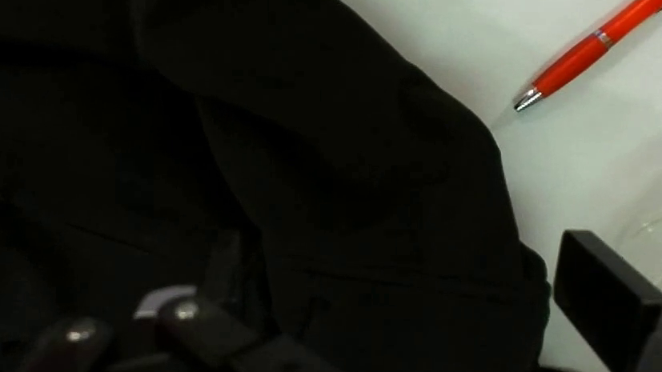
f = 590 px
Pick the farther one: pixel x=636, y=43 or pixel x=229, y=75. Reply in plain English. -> Comparing pixel x=636, y=43 with pixel x=229, y=75, the object at greater depth is pixel x=636, y=43.
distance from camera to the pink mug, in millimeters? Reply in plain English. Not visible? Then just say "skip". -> skip
